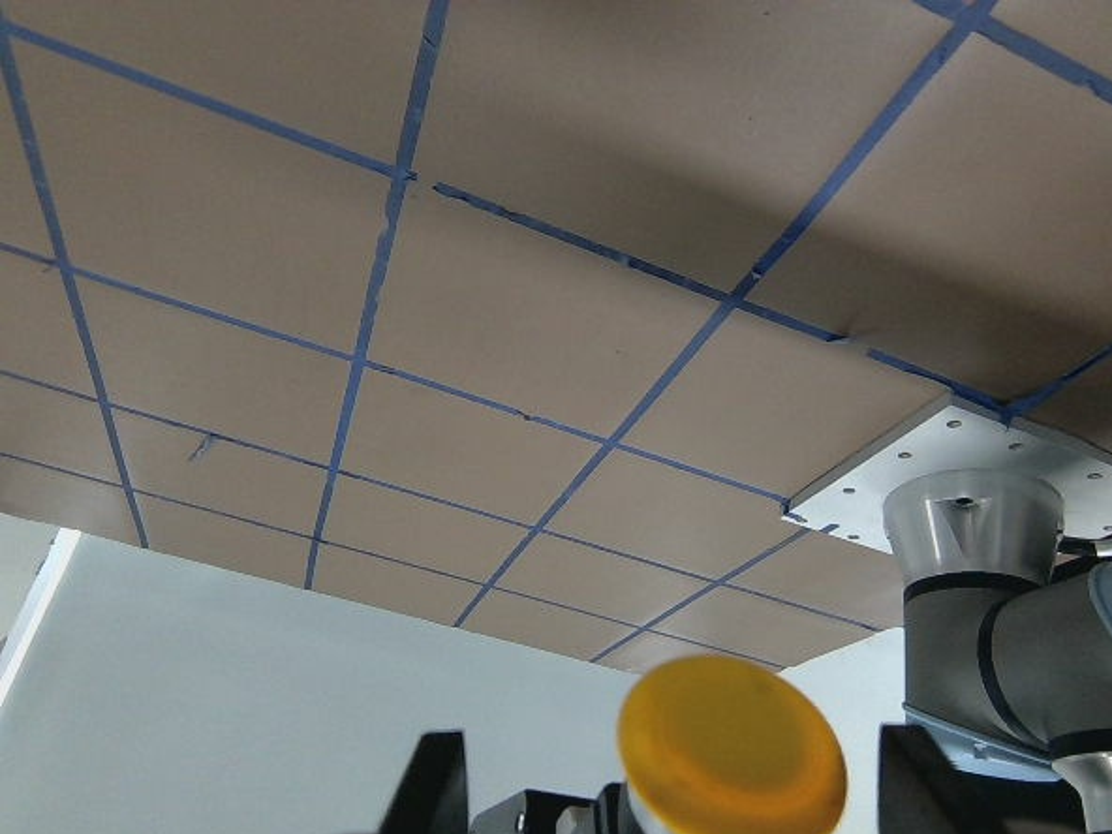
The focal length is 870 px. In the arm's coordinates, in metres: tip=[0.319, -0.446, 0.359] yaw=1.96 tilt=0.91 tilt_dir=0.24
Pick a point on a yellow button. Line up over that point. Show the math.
Yellow button: pixel (733, 759)
Going straight down, the gripper lands: above the image
Error right in the image ≈ 0.016 m
Error up in the image ≈ -0.059 m
Image right, in the arm's axes = (cos(yaw), sin(yaw)) = (cos(1.96), sin(1.96)) = (-0.379, 0.925)
Image up, in the arm's axes = (-sin(yaw), cos(yaw)) = (-0.925, -0.379)
Move = error right × image right + error up × image up = 0.016 × (-0.379, 0.925) + (-0.059) × (-0.925, -0.379) = (0.049, 0.037) m
Target = tip + move = (0.319, -0.446) + (0.049, 0.037) = (0.368, -0.409) m
Distance to move = √(0.049² + 0.037²) = 0.061 m
Lined up before the move (within 0.02 m)? 0.061 ≥ 0.02, so no
